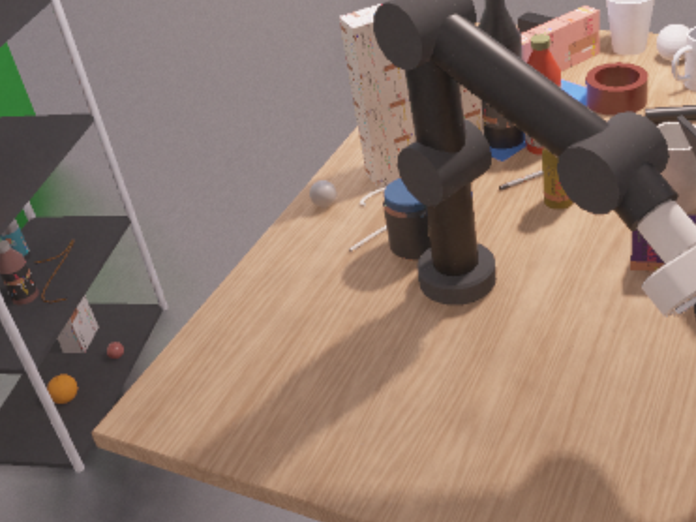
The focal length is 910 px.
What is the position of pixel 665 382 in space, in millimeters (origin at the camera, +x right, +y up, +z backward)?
(368, -140, -1052)

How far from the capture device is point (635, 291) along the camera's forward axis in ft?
3.861

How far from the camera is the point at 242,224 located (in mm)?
2810

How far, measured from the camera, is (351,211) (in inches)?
55.95

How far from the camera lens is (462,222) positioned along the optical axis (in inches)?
45.43

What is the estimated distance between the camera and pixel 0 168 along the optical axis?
2023 millimetres

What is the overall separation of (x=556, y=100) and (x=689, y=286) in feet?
0.775

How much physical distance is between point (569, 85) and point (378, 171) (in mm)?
441

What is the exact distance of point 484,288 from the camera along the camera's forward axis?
1203 millimetres

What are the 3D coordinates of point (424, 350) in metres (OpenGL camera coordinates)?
(0.098, -0.112, -1.156)

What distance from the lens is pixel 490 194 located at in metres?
1.398

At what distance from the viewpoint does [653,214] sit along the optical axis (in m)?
0.915

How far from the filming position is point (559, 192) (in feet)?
4.333

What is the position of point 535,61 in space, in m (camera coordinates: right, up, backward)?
(0.290, 0.308, -1.373)
